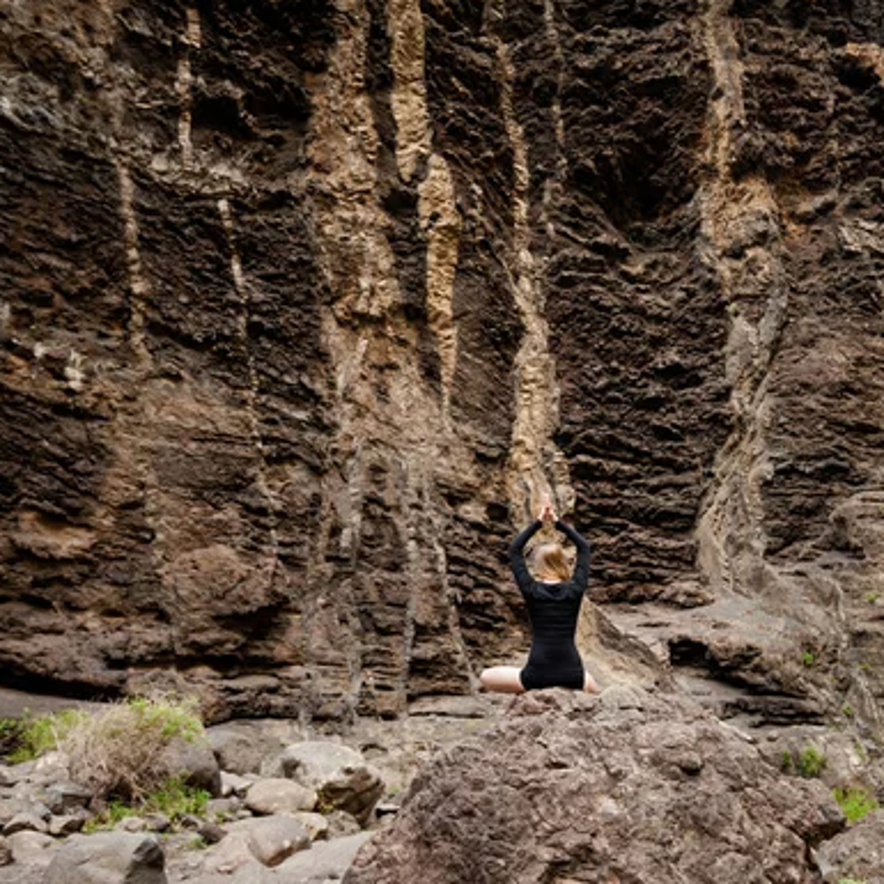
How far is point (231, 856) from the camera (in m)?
4.24
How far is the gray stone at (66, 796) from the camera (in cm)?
454.7
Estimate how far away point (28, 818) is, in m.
4.13
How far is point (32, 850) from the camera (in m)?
3.92
